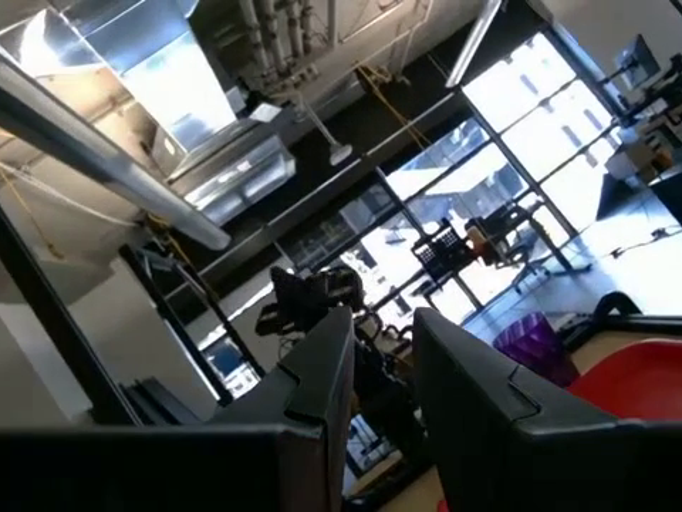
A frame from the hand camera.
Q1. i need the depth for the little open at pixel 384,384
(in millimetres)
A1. about 757 millimetres

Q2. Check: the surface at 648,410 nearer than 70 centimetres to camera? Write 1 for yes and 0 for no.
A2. 1

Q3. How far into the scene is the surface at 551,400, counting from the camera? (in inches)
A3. about 2.5 inches

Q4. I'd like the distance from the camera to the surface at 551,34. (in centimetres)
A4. about 484.5 centimetres

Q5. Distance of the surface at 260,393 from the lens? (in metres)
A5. about 0.066 metres

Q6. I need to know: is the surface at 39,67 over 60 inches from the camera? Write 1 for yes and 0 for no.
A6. 1

